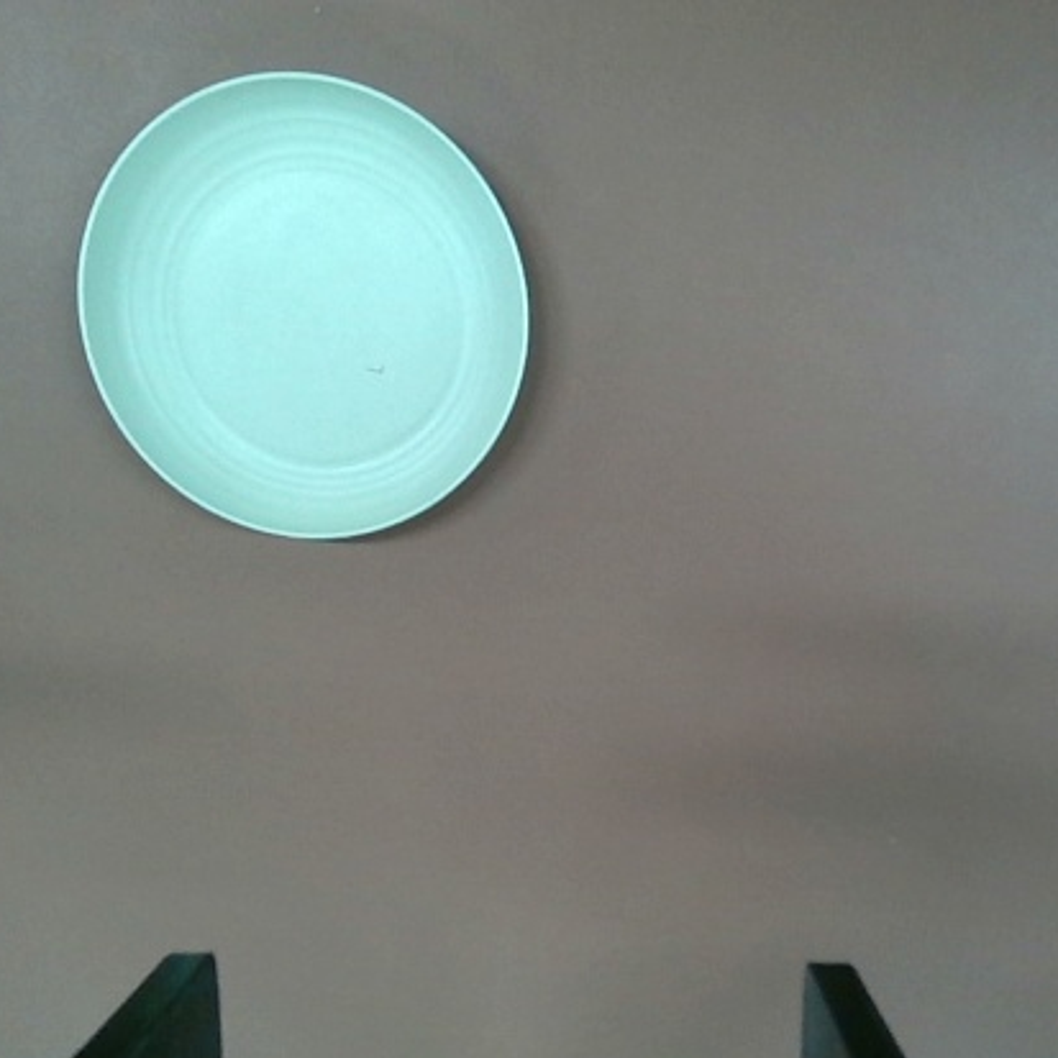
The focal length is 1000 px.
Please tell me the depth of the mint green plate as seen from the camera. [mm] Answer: The depth is 516 millimeters.
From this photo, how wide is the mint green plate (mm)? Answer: I'd estimate 225 millimeters.
